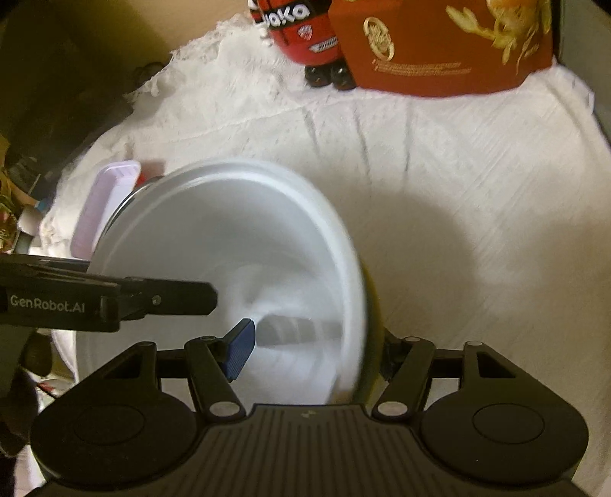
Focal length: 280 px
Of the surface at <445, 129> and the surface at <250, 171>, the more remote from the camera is the surface at <445, 129>.
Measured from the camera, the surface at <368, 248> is 21 centimetres away.
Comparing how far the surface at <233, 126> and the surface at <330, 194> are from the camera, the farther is the surface at <233, 126>.
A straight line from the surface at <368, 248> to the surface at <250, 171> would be 12 centimetres long.
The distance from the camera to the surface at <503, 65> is 18 centimetres.
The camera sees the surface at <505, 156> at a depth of 19 centimetres.
